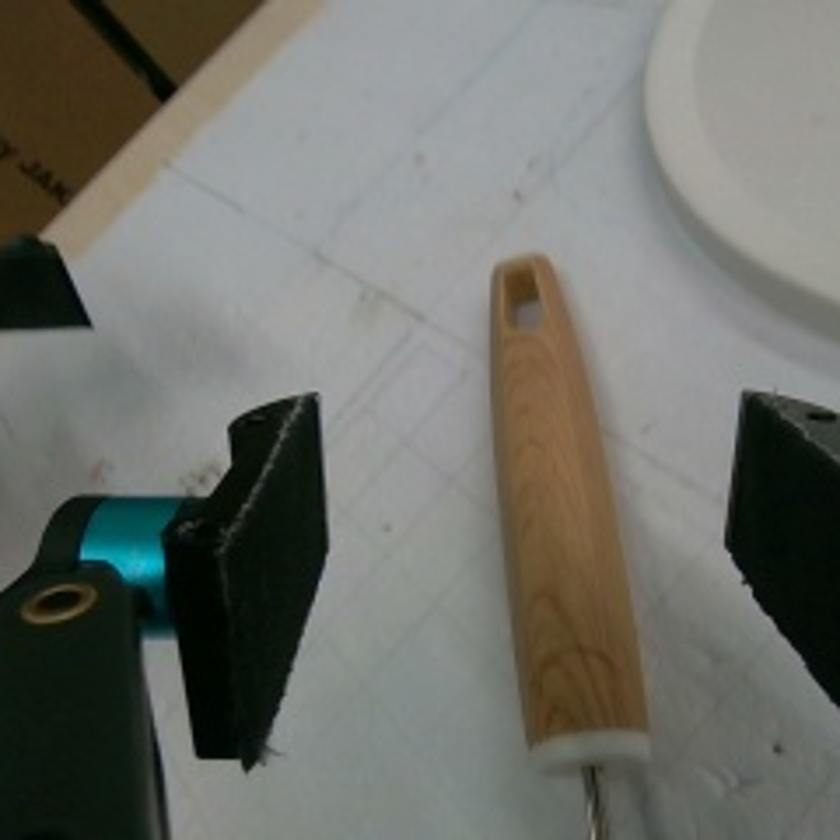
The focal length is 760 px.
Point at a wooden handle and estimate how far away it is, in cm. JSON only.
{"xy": [558, 526], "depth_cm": 14.7}
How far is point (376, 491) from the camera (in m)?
0.196
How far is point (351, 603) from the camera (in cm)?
18.2
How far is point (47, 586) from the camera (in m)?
0.067
